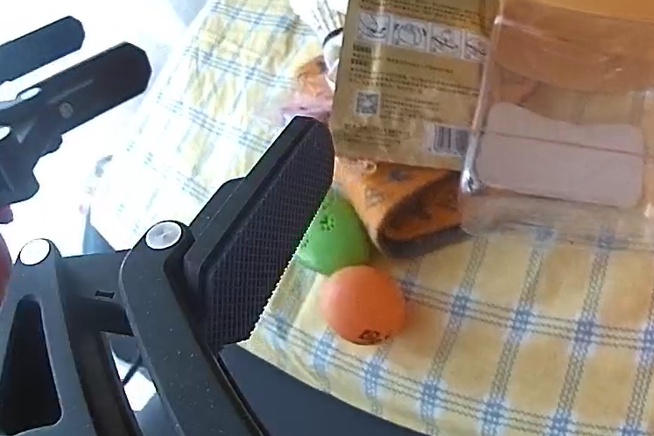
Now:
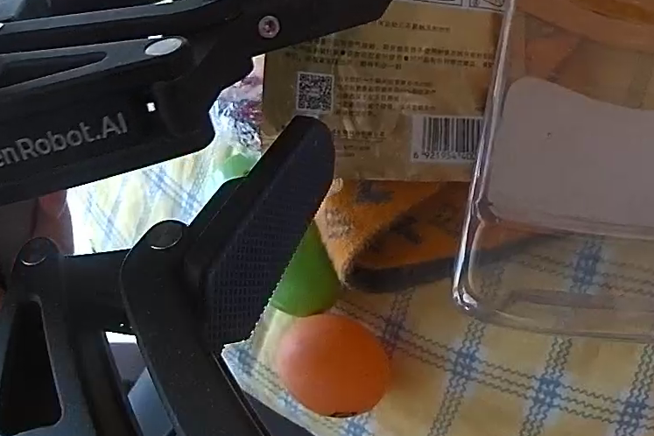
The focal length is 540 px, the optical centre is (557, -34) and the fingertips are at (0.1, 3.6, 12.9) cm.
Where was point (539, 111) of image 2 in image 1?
[511, 124]
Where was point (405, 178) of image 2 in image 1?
[422, 164]
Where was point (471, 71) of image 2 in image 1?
[465, 98]
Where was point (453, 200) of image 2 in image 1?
[452, 186]
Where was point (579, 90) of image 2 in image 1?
[537, 112]
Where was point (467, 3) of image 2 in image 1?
[463, 56]
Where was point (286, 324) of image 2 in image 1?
[323, 281]
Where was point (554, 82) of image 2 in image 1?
[520, 106]
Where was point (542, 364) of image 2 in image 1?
[517, 299]
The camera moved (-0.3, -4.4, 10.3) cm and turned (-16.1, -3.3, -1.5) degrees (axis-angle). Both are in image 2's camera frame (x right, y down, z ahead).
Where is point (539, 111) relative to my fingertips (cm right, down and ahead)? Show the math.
In image 1: (511, 124)
Lens distortion: small
Corrected for the turn = (511, 124) rotated by (16.1, 3.3, 1.5) degrees = (542, -33)
Parallax in y = -33 - 111 = -144 px
Pixels from centre = -33 - (-34) = 1 px
Depth = (focal length * move down - pixels from centre * move ahead) / parallax = (540 * (-4.4) - 1 * 10.3) / (-144) = (-2376 - 10.3) / (-144) = -2386.3 / (-144) = 16.6 cm
Right of the camera ~ -0.6 cm
Down from the camera ~ 4.6 cm
From the fingertips = (right, down, depth) - fingertips = (-0.6, 4.6, 16.6) - (0.1, 3.6, 12.9) = (-0.7, 1.0, 3.7) cm
If I closed now, would that point be between the fingertips? no
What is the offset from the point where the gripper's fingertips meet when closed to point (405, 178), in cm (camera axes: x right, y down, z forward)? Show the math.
In image 1: (422, 164)
Lens distortion: noticeable, but triangulation still works here
Corrected for the turn = (422, 164) rotated by (16.1, 3.3, 1.5) degrees = (459, 0)
Parallax in y = 0 - 178 = -178 px
Pixels from centre = 0 - (-34) = 34 px
Depth = (focal length * move down - pixels from centre * move ahead) / parallax = (540 * (-4.4) - 34 * 10.3) / (-178) = (-2376 - 350.2) / (-178) = -2726.2 / (-178) = 15.3 cm
Right of the camera ~ -4.7 cm
Down from the camera ~ 6.5 cm
From the fingertips = (right, down, depth) - fingertips = (-4.7, 6.5, 15.3) - (0.1, 3.6, 12.9) = (-4.8, 2.9, 2.4) cm
If I closed now, would that point be between the fingertips? no
